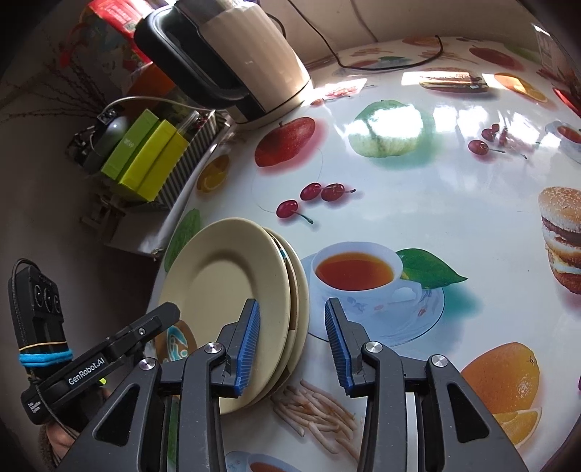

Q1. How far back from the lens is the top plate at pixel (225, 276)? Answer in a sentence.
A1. Seen from the camera, the top plate at pixel (225, 276) lies at a depth of 16.4 centimetres.

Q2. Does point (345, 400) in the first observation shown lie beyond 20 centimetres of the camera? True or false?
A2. False

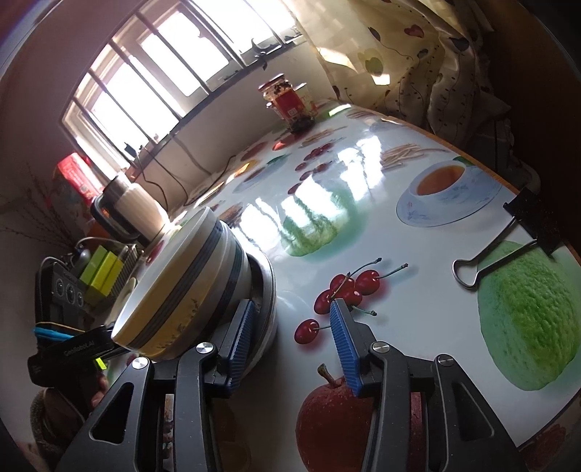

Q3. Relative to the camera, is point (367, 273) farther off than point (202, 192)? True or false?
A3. False

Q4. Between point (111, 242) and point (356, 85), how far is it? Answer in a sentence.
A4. In the real scene, point (356, 85) and point (111, 242) are separated by 93.7 centimetres, point to point.

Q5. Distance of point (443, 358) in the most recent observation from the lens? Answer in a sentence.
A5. The depth of point (443, 358) in the most recent observation is 6.2 centimetres.

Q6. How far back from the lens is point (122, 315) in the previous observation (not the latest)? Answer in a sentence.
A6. Judging by eye, point (122, 315) in the previous observation (not the latest) is 75.4 centimetres from the camera.

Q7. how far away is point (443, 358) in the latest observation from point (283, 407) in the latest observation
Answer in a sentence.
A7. distance from point (283, 407) in the latest observation to point (443, 358) in the latest observation is roughly 9.7 centimetres

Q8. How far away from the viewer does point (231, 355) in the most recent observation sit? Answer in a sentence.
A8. From where the picture was taken, point (231, 355) in the most recent observation is about 7.3 centimetres away.

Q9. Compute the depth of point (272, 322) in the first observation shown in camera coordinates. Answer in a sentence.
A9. From where the picture was taken, point (272, 322) in the first observation shown is about 11.5 centimetres away.

